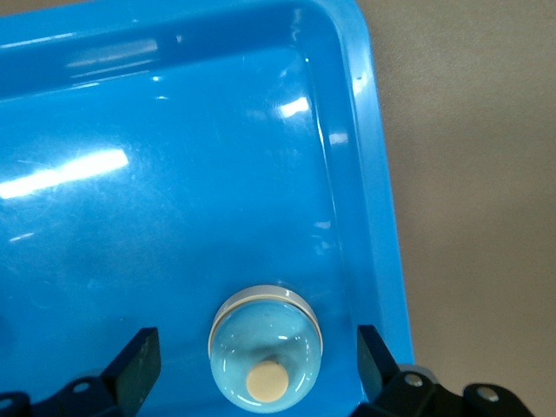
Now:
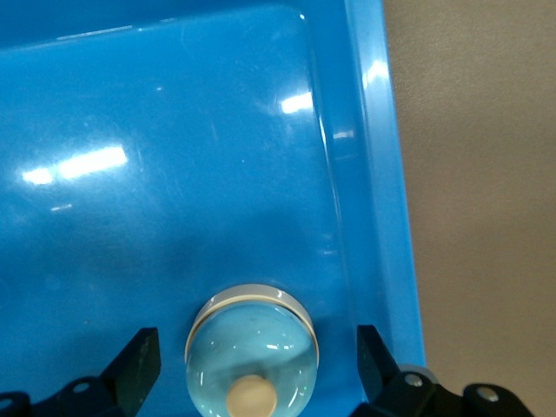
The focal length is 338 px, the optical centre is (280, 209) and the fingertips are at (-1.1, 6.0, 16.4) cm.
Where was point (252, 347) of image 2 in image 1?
[267, 338]
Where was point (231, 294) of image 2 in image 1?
[247, 293]
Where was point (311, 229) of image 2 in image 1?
[311, 229]
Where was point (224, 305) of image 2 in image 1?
[241, 303]
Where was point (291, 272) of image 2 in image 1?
[295, 271]
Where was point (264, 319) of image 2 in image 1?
[275, 314]
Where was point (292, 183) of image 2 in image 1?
[292, 185]
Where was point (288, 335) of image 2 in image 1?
[296, 328]
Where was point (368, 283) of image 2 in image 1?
[363, 281]
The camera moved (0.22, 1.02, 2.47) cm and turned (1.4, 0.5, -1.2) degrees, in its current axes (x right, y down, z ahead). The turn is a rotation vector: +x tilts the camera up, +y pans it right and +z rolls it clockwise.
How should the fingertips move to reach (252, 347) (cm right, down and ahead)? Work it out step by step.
Same point in image 1: (267, 338)
Lens distortion: small
Corrected for the turn = (267, 338) rotated by (-1.4, -0.5, 1.2) degrees = (261, 347)
Shift in x = 261 - 252 = 9 px, too small to triangulate
Estimated depth ≈ 13.8 cm
Right of the camera = (x - centre x) * depth / focal length = (252 - 280) * 13.8 / 338 = -1.1 cm
Down from the camera = (y - centre y) * depth / focal length = (347 - 209) * 13.8 / 338 = 5.6 cm
Offset = (right, down, depth) - fingertips = (-1.1, 5.6, 13.8) - (-1.1, 6.0, 16.4) = (0.0, -0.4, -2.6) cm
Is that point where the fingertips would close? maybe
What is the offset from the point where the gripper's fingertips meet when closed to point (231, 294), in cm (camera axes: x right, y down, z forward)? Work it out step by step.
Same point in image 1: (247, 293)
Lens distortion: small
Corrected for the turn = (247, 293) rotated by (-1.4, -0.5, 1.2) degrees = (242, 301)
Shift in x = 242 - 231 = 11 px
Pixels from centre = 242 - 280 = -38 px
Depth = (focal length * move right - pixels from centre * move ahead) / shift = (338 * 0.22 - (-38) * 2.47) / 11 = (74.36 - (-93.86)) / 11 = 168.22 / 11 = 15.3 cm
Right of the camera = (x - centre x) * depth / focal length = (231 - 280) * 15.3 / 338 = -2.2 cm
Down from the camera = (y - centre y) * depth / focal length = (294 - 209) * 15.3 / 338 = 3.8 cm
Offset = (right, down, depth) - fingertips = (-2.2, 3.8, 15.3) - (-1.1, 6.0, 16.4) = (-1.1, -2.2, -1.1) cm
Is that point where the fingertips would close? no
